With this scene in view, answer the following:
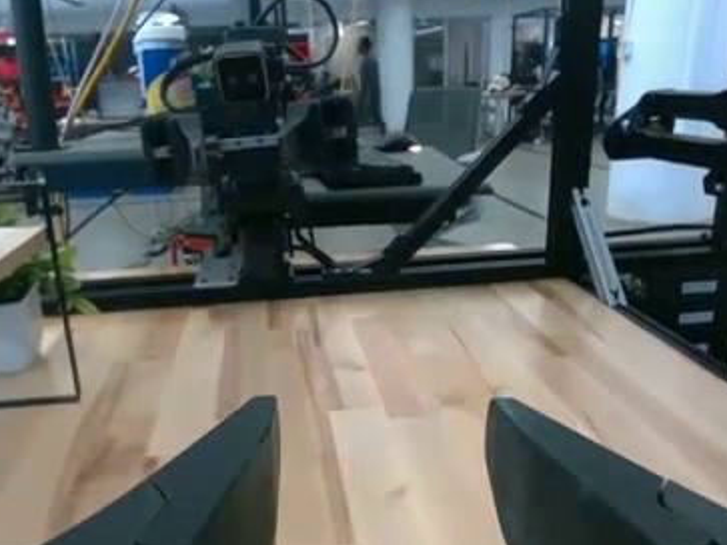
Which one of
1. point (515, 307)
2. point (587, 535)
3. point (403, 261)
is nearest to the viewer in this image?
point (587, 535)

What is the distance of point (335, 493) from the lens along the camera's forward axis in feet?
1.43

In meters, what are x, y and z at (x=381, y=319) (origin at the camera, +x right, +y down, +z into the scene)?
(0.018, 0.051, 0.691)

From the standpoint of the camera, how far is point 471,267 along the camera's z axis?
84.1 cm

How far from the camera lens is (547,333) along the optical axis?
25.91 inches

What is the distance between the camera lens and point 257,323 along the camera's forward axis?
680mm

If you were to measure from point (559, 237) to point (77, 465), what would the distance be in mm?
644

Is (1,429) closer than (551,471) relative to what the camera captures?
No

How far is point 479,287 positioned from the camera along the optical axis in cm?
76.8

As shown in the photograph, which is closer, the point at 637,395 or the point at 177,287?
the point at 637,395

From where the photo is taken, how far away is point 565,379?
57.5 centimetres

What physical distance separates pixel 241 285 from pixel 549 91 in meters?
0.45

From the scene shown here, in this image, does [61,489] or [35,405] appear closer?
[61,489]

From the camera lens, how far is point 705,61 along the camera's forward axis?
3.41 meters

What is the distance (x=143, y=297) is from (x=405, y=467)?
17.51 inches

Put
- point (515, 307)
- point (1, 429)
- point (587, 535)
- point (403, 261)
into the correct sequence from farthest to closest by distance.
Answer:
point (403, 261)
point (515, 307)
point (1, 429)
point (587, 535)

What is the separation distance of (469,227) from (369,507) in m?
0.56

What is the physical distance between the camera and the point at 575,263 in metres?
0.87

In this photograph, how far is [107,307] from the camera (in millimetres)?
733

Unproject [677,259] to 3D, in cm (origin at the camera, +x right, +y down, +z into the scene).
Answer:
(41.9, -1.6, 89.1)

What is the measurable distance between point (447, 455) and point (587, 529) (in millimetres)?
417

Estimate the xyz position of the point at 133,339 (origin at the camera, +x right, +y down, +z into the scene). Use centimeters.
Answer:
(-23.6, 6.9, 64.9)

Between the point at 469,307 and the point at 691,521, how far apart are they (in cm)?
65.7
